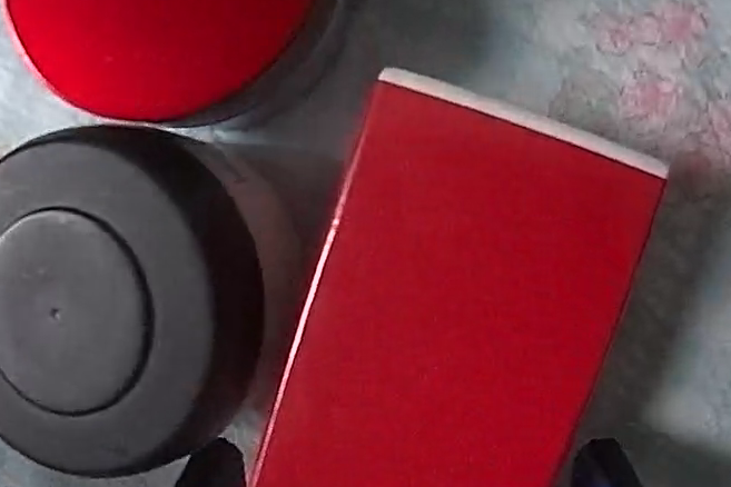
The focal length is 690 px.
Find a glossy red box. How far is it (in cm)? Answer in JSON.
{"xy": [491, 230], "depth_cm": 9.4}
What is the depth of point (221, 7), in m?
0.09
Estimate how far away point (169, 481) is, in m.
0.14
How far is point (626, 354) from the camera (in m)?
0.13
